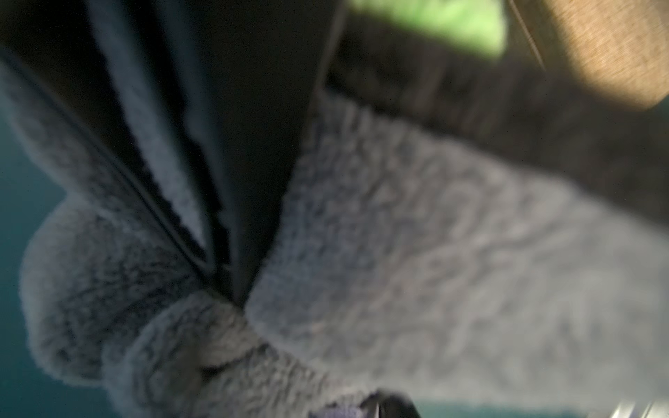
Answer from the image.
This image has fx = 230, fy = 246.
- Say the depth of the spot at pixel [302, 392].
- 6.5 cm
- Distance from the spot at pixel [385, 382] to the spot at pixel [268, 402]?
- 3.2 cm
- So how far away from us is the spot at pixel [385, 382] in this picture?
- 5.5 cm
- Looking at this photo, what's the depth of the spot at pixel [268, 402]?
- 6.2 cm
